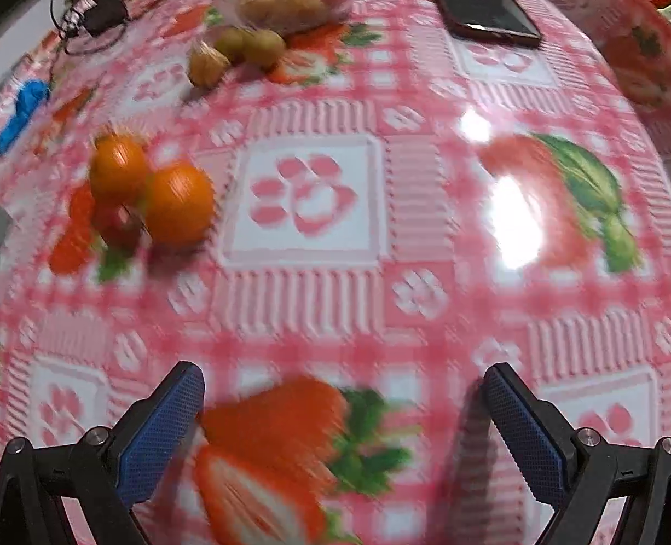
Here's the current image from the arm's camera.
**Question:** Is distance camera to the point at (127, 318) smaller than 20 cm? Return a boolean.
**Answer:** True

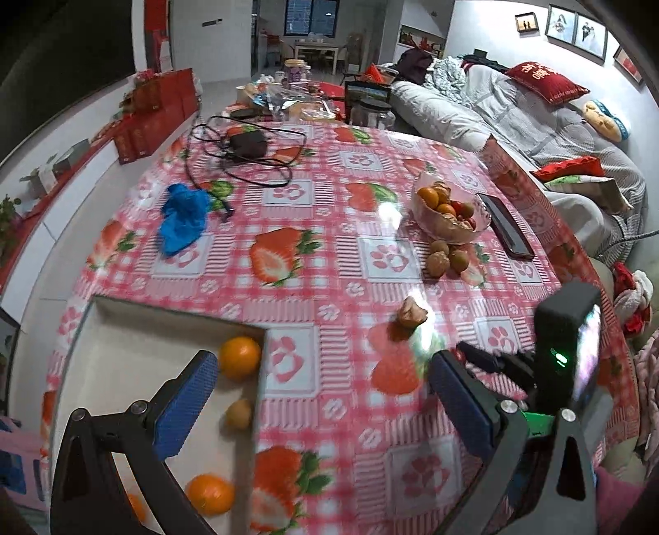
**Question:** Is distance camera to the point at (421, 440) smaller than 30 cm? Return a boolean.
**Answer:** True

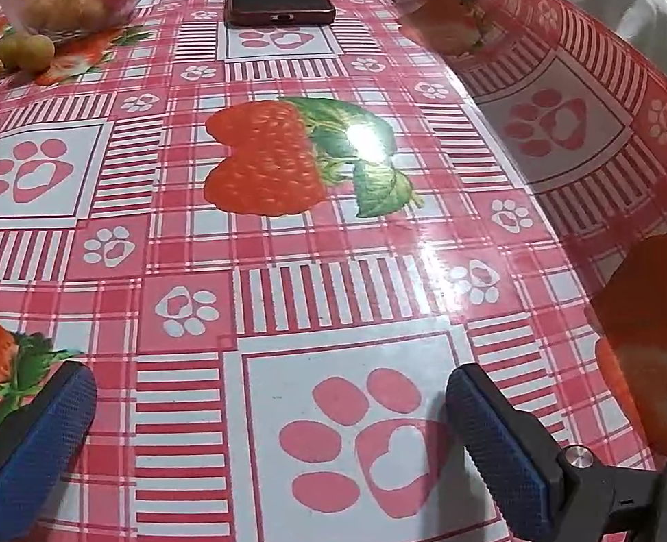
**Question:** Is distance camera to the point at (535, 131) smaller than 30 cm? Return a boolean.
**Answer:** True

